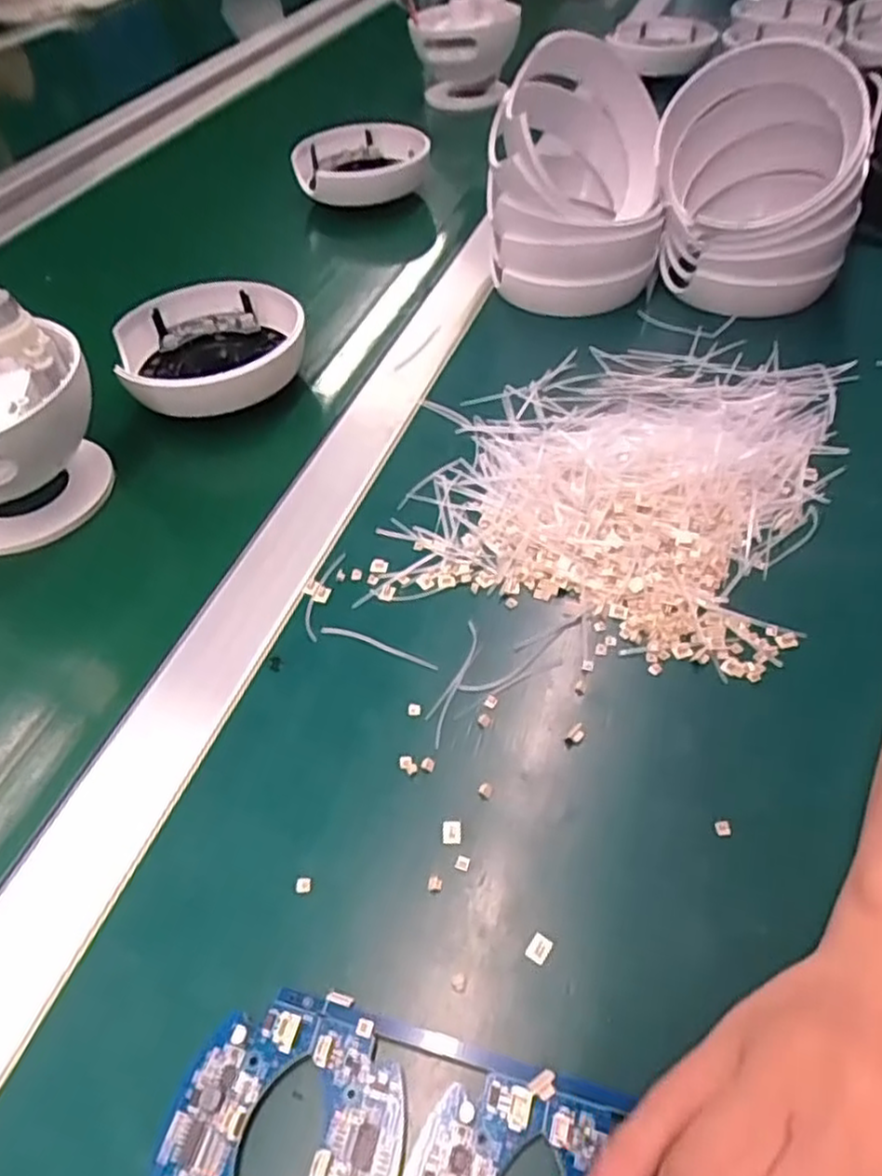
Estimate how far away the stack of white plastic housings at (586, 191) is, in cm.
46.8
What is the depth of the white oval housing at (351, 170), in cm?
61.9
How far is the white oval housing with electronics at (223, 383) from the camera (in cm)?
44.0
